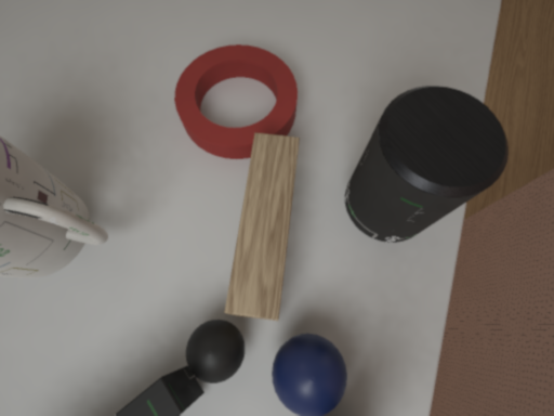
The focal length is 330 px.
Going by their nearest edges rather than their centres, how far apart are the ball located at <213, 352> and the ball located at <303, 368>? 2.0 centimetres
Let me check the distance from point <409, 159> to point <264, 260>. 11.2 centimetres
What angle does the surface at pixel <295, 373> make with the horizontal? 25 deg
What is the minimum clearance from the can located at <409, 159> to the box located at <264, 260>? 4.5 centimetres
